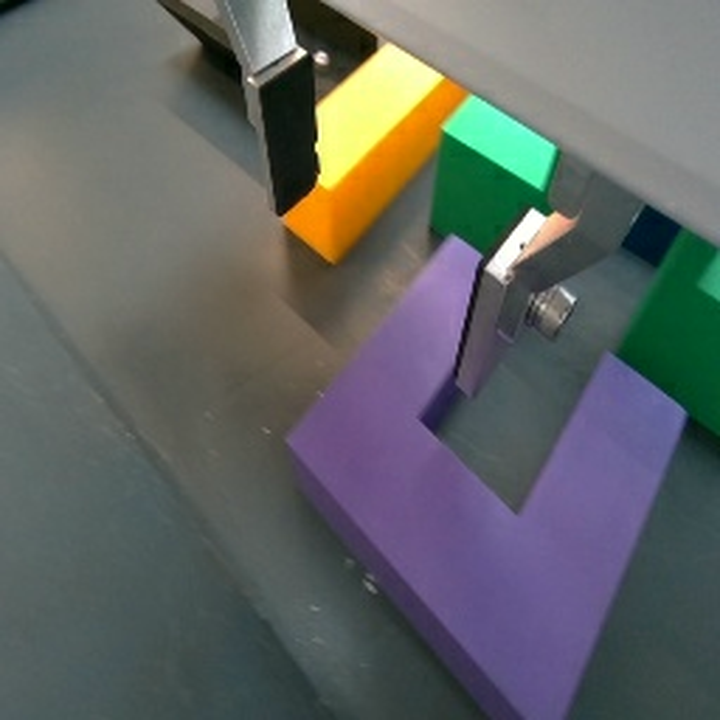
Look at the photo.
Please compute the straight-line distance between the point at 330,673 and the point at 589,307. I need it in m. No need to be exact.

0.17 meters

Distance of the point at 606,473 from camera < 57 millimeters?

no

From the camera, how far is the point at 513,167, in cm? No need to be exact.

19 centimeters

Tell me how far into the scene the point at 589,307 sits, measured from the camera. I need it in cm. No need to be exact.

21 centimeters

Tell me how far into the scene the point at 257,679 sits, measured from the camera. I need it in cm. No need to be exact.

13 centimeters

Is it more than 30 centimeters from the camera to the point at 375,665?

no

